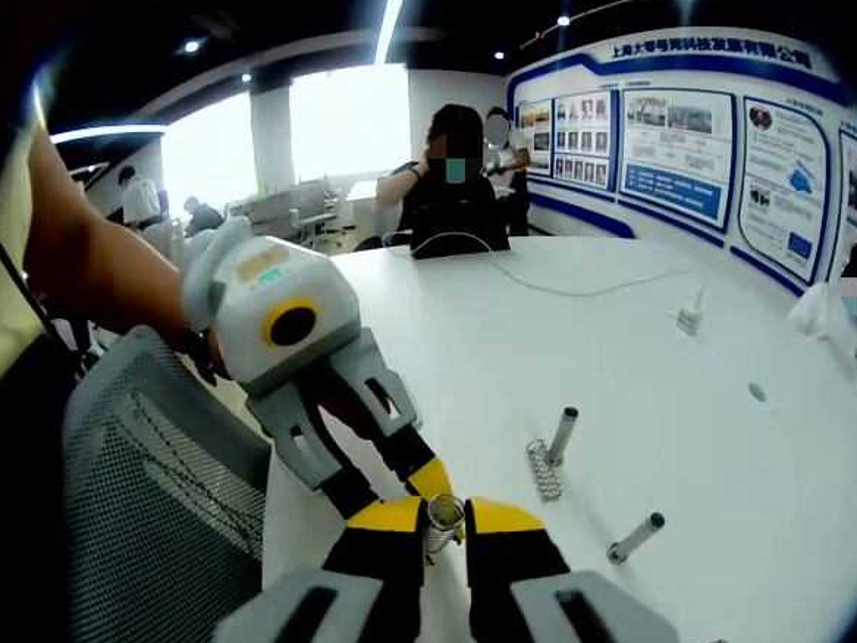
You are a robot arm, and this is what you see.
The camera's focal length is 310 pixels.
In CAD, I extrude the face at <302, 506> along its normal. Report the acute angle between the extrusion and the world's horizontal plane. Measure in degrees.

about 90 deg

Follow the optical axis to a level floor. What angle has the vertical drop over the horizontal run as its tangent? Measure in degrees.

about 29 deg

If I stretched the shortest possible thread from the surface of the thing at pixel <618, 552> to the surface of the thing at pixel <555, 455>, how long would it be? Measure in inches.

about 3.3 inches

